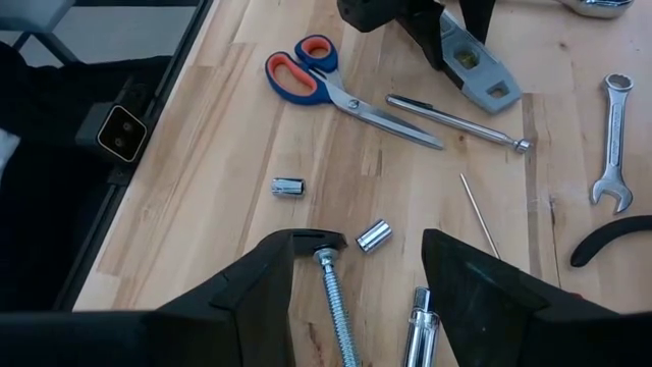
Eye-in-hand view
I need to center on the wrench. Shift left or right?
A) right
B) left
A)
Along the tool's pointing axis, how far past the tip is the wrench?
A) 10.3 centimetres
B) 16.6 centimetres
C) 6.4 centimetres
B)
